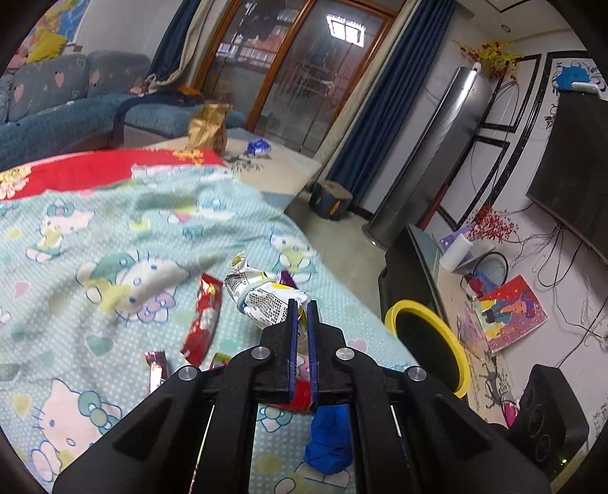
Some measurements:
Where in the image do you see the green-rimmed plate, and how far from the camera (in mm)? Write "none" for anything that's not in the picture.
none
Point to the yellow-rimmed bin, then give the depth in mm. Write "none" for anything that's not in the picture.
(429, 346), 512 mm
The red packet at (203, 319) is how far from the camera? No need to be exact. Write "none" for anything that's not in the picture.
205 mm
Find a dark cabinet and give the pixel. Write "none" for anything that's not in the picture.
(402, 274)
